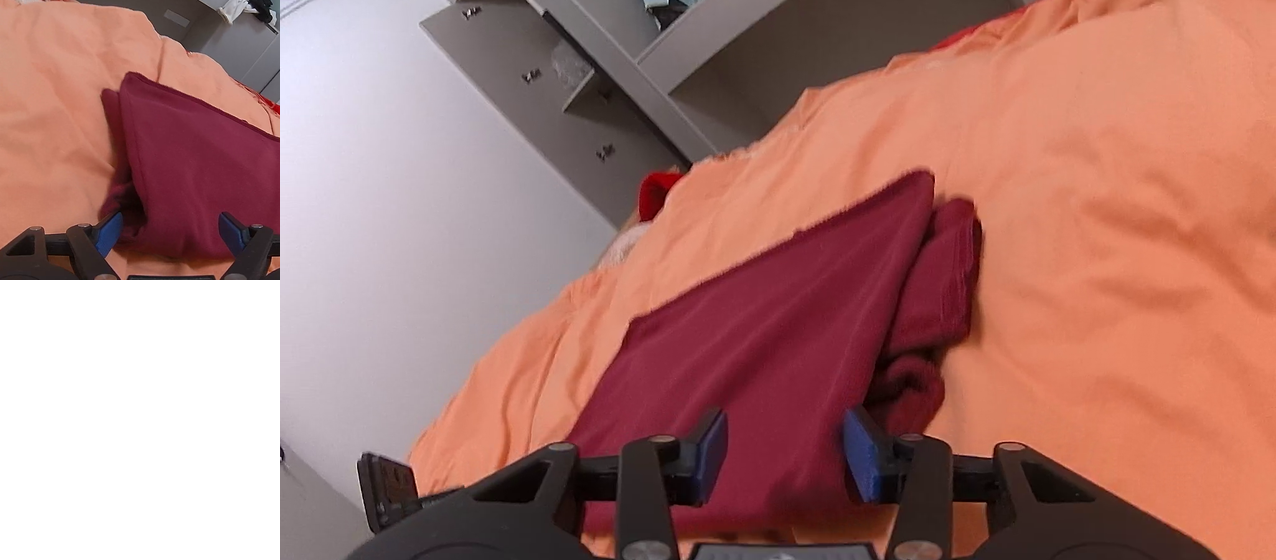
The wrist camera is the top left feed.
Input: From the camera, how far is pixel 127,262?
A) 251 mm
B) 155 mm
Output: B)
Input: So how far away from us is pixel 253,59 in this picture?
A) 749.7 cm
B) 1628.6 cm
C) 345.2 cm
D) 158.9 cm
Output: D)
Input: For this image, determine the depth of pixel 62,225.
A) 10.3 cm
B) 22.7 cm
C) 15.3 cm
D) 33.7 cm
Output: C)
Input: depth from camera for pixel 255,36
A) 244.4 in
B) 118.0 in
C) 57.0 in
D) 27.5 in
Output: C)
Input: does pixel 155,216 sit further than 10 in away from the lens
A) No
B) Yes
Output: A)
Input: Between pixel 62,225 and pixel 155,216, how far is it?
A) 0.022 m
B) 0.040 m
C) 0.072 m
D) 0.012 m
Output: C)
